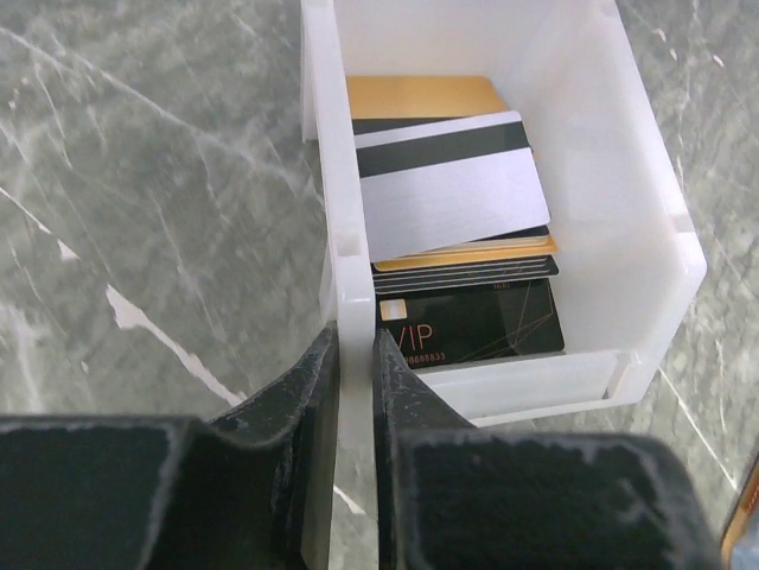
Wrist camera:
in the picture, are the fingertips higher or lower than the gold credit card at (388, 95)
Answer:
lower
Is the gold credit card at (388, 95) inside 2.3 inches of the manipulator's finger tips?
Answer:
no
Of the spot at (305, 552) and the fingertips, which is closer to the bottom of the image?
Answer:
the spot at (305, 552)
